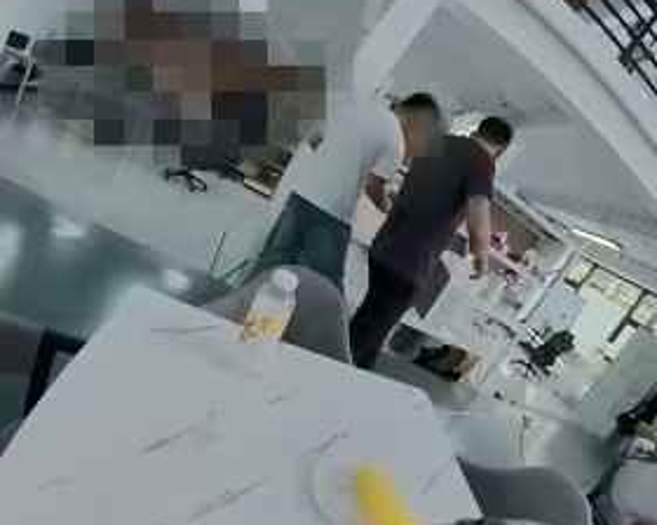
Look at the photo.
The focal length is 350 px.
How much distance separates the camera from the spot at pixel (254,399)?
58.1 cm.
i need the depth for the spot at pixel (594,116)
204.3 cm.
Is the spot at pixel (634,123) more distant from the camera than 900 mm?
Yep.
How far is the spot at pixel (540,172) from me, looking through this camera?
416.3 cm.
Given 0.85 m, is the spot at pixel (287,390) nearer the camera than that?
Yep.
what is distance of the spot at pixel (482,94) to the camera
357.3 cm.
